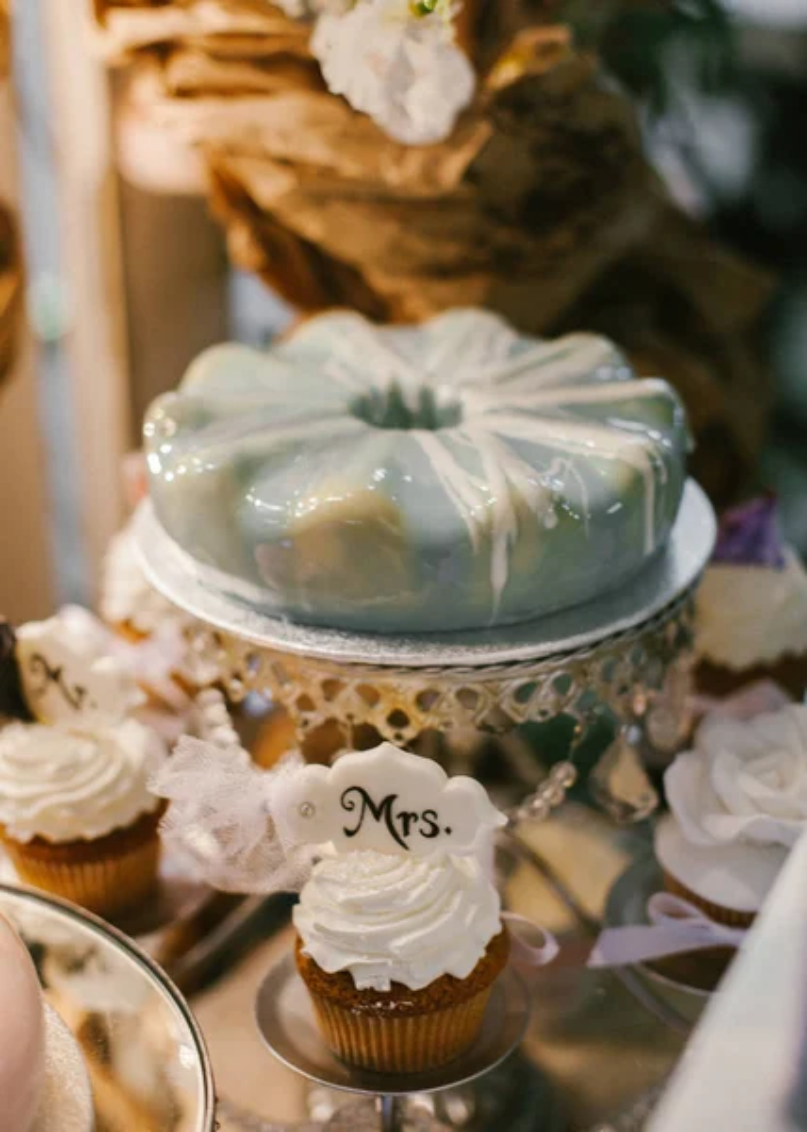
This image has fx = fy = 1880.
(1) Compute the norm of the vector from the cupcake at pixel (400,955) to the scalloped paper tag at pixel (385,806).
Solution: Approximately 5.2 cm
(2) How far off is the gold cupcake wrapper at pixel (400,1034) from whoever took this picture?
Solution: Approximately 65.0 cm
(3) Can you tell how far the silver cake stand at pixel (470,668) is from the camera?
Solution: Approximately 67.3 cm
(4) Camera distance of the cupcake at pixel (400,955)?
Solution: Approximately 63.3 cm
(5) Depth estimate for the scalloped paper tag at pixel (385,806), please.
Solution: Approximately 62.7 cm
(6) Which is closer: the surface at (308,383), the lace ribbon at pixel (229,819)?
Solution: The lace ribbon at pixel (229,819)
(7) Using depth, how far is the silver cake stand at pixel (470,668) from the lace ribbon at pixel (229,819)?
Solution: Approximately 10.1 cm
